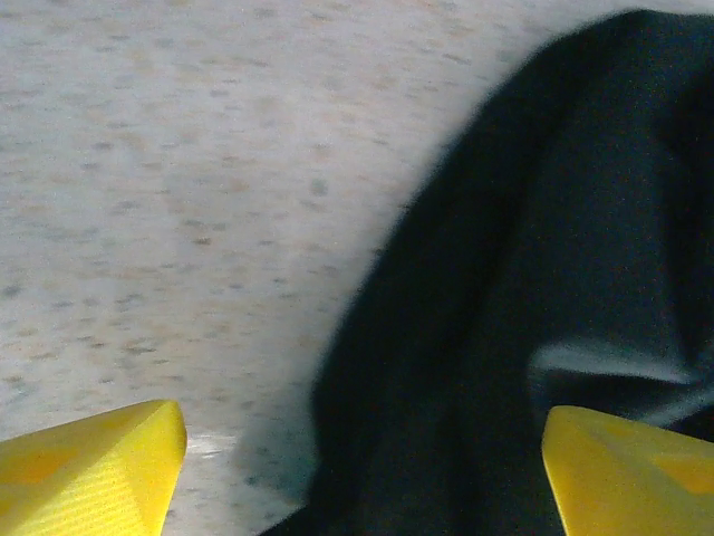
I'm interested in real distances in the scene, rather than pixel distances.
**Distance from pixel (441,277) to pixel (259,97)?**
Approx. 3 inches.

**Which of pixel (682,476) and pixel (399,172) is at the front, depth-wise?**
Pixel (682,476).

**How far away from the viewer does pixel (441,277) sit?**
Approx. 5 inches.

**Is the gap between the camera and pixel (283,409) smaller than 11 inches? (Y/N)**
Y.

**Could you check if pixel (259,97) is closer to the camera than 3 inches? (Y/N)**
N.

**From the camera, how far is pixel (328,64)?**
Approx. 5 inches.

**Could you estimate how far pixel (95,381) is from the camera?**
Approx. 5 inches.

